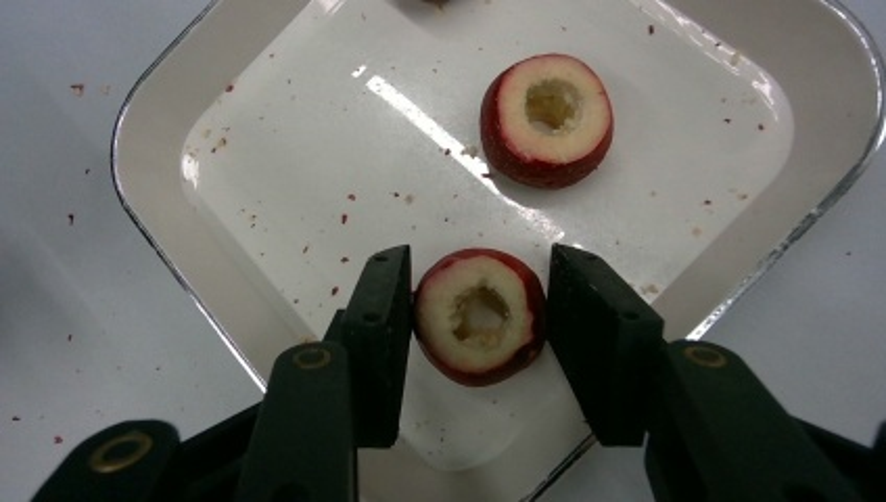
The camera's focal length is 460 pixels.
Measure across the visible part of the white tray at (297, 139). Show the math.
True span ≈ 17.3 cm
Edge pixels: (120, 192), (838, 192)
Span in pixels = 838 − 120 = 718 px
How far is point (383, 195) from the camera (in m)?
0.126
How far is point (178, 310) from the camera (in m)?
0.137
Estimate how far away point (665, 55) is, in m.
0.118
